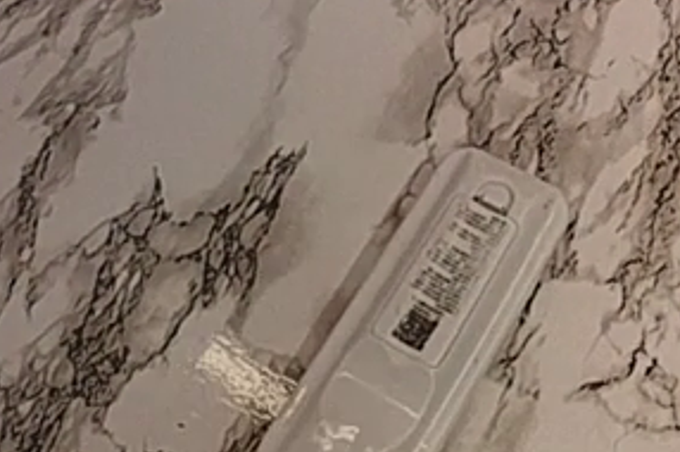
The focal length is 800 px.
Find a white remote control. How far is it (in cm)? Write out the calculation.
Pixel: (374, 412)
Edges: (354, 299), (479, 377)
Apparent size = √((479 − 354)² + (377 − 299)²) = 147 px
Physical size ≈ 4.7 cm
Depth = focal length × physical size ÷ apparent size = 800 × 4.7 ÷ 147 = 25.6 cm
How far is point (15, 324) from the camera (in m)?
0.28
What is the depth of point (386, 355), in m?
0.24
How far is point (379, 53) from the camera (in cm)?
31.7
